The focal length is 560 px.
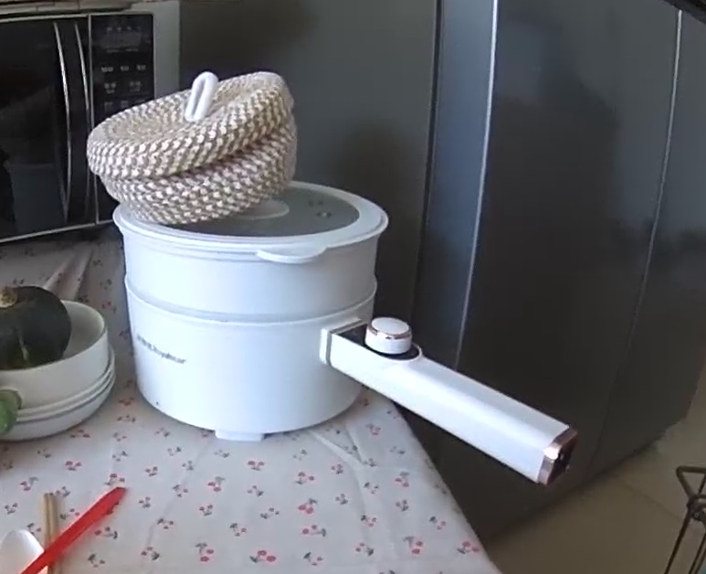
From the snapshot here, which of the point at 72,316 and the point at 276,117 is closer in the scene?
the point at 276,117

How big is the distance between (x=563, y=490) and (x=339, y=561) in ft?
2.27

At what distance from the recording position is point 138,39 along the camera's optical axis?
2.282 ft

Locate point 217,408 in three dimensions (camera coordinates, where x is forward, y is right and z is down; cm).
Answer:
(55.3, -11.3, 10.1)

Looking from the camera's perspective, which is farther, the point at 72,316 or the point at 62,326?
the point at 72,316

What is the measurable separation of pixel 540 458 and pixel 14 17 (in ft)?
2.07

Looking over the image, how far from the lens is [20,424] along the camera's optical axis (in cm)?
50.1

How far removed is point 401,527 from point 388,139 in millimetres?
412

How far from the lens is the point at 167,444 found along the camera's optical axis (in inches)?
21.77

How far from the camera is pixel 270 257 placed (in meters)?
0.49

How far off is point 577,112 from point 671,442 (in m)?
0.89

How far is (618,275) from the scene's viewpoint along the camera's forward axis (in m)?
0.90

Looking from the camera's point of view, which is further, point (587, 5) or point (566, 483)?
point (566, 483)

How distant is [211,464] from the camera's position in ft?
1.75

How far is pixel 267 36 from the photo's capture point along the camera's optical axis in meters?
0.85

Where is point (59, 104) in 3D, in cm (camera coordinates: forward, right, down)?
(66.8, -30.3, -20.9)

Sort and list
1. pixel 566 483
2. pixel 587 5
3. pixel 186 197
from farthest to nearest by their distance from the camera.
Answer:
pixel 566 483, pixel 587 5, pixel 186 197

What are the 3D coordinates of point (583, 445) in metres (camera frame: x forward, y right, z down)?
(1.000, 0.367, 0.229)

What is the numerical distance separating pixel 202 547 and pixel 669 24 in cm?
87.2

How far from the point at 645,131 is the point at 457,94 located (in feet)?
1.16

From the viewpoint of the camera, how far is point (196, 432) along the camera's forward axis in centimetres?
57.5

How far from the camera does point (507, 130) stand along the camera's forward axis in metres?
0.64

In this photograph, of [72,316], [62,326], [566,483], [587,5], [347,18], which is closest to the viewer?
[62,326]
